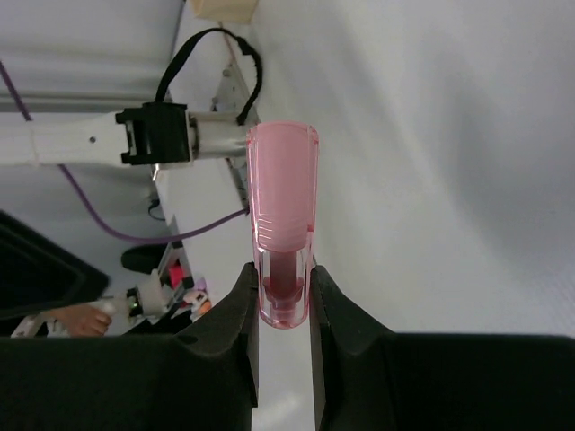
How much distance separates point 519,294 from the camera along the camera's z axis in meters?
0.236

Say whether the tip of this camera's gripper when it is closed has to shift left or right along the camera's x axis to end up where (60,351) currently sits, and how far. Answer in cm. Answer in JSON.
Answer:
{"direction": "left", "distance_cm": 1.9}

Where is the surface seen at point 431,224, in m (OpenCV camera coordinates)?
(0.111, 0.003, 0.285)

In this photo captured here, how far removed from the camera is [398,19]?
0.918ft

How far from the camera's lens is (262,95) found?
47.4 cm

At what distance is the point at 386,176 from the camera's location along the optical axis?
31.6cm

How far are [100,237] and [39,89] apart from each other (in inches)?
36.02

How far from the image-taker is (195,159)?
484 mm

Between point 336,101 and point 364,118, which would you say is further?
point 336,101

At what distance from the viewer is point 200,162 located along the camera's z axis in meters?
0.699

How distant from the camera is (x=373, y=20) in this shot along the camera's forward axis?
301 mm

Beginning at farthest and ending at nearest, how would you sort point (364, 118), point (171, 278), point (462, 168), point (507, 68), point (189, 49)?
point (171, 278)
point (189, 49)
point (364, 118)
point (462, 168)
point (507, 68)

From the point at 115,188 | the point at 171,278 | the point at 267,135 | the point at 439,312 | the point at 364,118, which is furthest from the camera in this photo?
the point at 115,188

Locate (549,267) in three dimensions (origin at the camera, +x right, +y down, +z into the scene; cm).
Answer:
(15.9, 3.0, 21.8)

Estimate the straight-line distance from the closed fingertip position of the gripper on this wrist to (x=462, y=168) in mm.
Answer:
175

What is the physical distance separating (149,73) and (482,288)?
32.68 inches

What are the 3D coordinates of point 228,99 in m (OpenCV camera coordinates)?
(-0.098, -0.182, 0.531)

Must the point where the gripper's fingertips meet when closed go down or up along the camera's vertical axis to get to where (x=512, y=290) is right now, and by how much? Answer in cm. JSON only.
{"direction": "down", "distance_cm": 2.7}

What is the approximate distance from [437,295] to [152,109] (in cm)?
37.0

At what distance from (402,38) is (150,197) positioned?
49.56 inches

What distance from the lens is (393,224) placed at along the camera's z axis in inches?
12.55

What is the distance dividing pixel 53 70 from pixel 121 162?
49.1cm

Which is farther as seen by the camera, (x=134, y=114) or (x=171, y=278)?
(x=171, y=278)

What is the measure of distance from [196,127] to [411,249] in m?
0.316

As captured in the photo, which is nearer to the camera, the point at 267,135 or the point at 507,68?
the point at 267,135

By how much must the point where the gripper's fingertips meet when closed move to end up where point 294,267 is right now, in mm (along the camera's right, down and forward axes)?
(3, -3, -7)

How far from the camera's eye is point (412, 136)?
286mm
